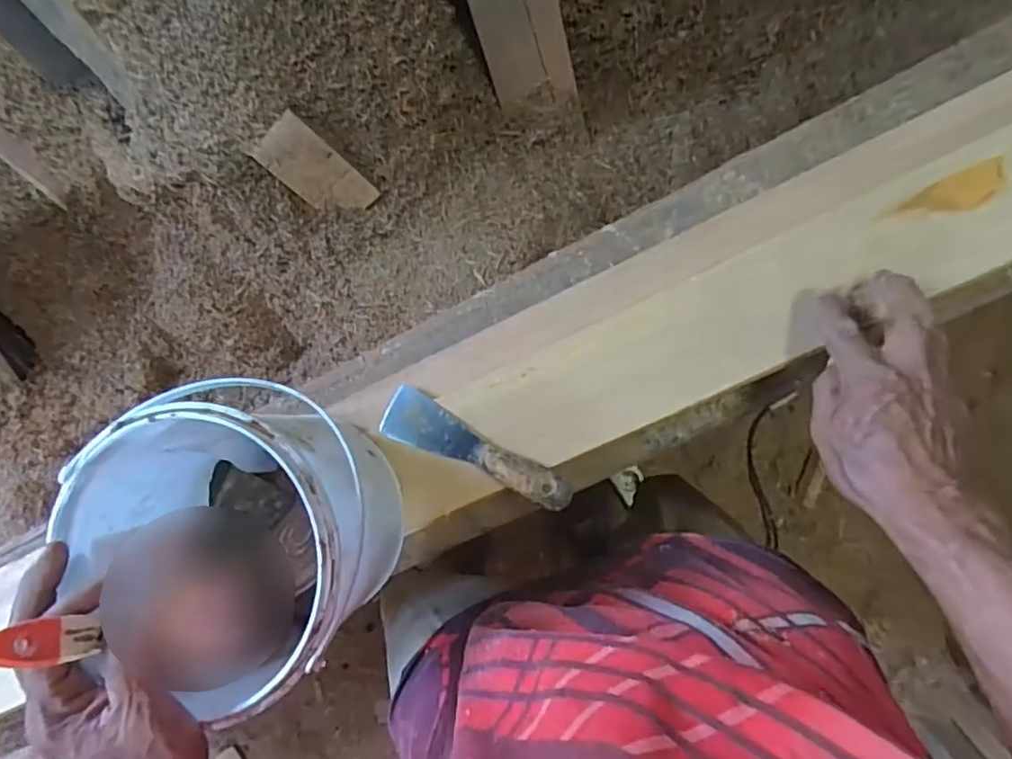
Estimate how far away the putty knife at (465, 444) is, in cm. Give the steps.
Edge pixels: (385, 409), (572, 492)
True size parallel to the image plane ≈ 16.7 cm
Size in the image = √((572 − 385)² + (492 − 409)²) = 205 px
Focal length ≈ 620 px
Depth = focal length × true size ÷ size in the image = 620 × 16.7 ÷ 205 = 50.5 cm
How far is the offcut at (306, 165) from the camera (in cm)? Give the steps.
Edge pixels: (273, 124), (367, 207)
True size parallel to the image plane ≈ 18.1 cm
Size in the image = √((367 − 273)² + (207 − 124)²) = 125 px
Depth = focal length × true size ÷ size in the image = 620 × 18.1 ÷ 125 = 89.8 cm
